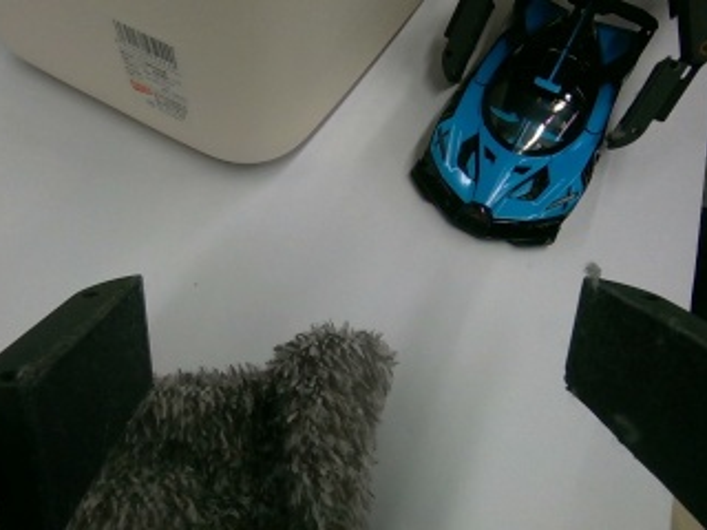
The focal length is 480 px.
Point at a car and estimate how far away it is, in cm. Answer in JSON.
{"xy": [502, 171], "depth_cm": 19.7}
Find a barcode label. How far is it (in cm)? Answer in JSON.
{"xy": [131, 38], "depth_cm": 16.9}
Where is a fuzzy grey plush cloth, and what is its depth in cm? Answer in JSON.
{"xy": [241, 451], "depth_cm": 12.2}
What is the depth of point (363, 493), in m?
0.106
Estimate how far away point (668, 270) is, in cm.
20.4
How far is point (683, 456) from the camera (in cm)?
7.1
